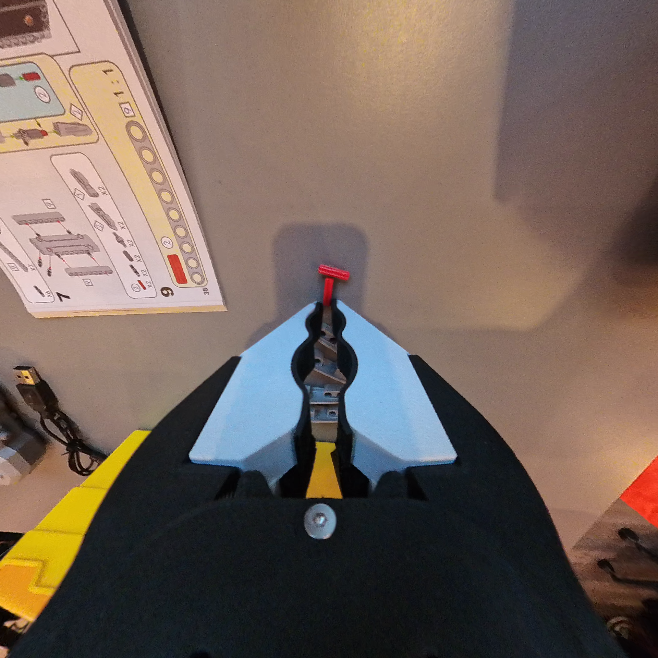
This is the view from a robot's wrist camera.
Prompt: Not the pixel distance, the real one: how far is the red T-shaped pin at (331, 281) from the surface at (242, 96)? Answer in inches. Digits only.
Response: 3

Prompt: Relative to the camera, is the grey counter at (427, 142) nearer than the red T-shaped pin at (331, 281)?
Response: Yep

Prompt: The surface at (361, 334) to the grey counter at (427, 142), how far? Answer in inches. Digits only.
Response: 3

